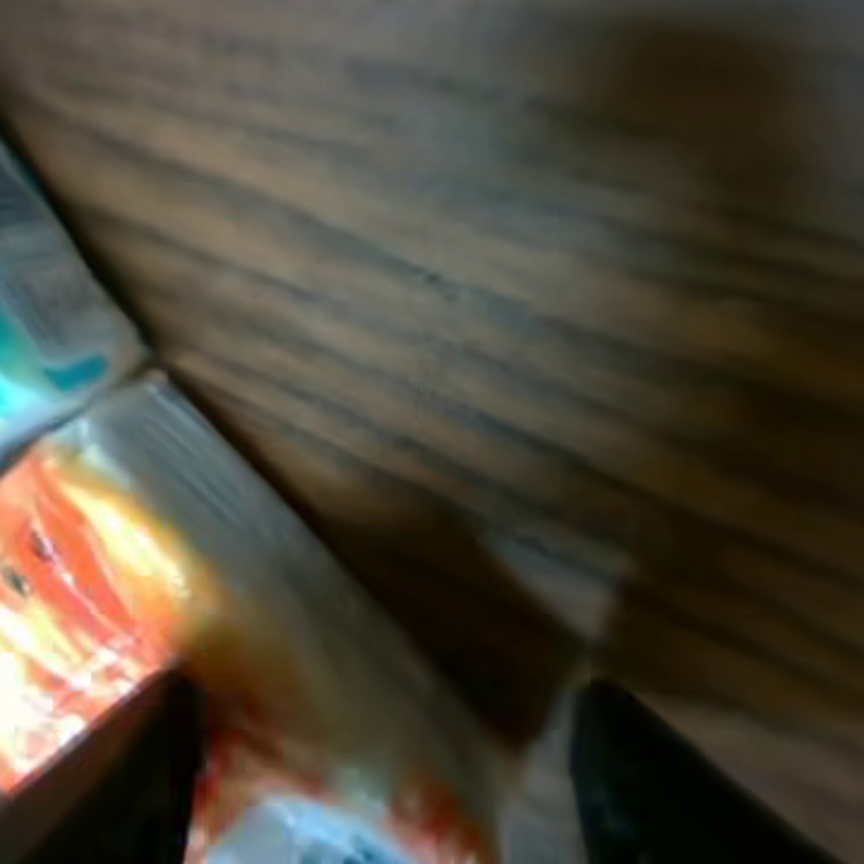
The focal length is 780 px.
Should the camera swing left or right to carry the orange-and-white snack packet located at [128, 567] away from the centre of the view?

right

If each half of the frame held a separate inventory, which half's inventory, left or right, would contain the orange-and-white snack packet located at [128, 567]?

left

